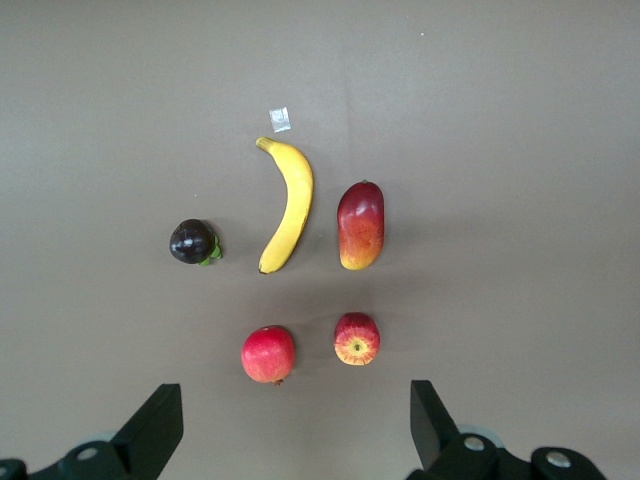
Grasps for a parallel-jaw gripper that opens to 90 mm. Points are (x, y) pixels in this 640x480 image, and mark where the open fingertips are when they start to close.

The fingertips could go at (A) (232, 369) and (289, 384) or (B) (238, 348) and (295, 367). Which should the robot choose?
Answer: B

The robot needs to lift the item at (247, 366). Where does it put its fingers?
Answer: [[240, 343], [297, 364]]

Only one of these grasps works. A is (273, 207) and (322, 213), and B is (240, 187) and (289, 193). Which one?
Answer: A

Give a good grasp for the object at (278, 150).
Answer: [[279, 207], [319, 208]]

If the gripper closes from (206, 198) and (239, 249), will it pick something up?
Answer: No

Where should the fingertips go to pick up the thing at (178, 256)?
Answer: [[179, 215], [211, 264]]

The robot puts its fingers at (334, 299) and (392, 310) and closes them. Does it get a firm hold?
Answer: No

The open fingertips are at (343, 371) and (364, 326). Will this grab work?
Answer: No

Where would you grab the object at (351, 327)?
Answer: [[328, 337], [385, 334]]

